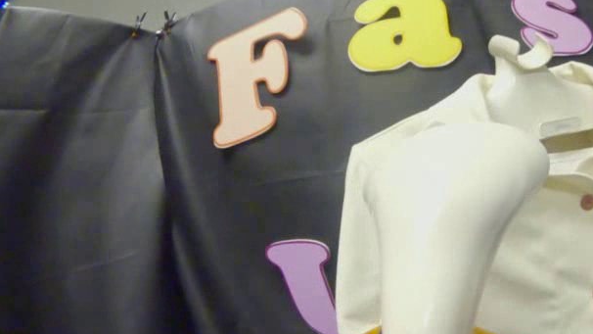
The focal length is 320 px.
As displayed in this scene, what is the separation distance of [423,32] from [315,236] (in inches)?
20.77

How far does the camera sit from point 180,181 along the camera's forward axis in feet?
2.433

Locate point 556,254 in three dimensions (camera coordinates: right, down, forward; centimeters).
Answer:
(20.1, 8.1, 18.5)

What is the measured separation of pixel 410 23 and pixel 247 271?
0.706 m

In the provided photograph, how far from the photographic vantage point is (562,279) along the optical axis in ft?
0.581

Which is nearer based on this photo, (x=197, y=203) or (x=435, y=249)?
(x=435, y=249)

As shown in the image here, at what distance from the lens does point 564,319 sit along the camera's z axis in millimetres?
167

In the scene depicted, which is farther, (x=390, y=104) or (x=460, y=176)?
(x=390, y=104)

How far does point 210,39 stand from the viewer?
0.789 metres

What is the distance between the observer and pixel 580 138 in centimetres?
20.1

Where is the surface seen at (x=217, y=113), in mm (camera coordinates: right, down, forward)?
(-192, -140, 730)

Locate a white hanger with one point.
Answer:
[528, 62]

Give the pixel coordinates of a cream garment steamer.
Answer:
(441, 257)

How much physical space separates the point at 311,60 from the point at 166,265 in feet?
2.023

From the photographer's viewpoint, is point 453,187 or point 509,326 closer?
point 453,187

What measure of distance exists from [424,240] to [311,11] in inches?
29.39

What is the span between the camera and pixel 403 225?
11.6cm

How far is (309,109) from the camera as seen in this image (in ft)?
2.126

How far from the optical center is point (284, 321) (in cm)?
64.3
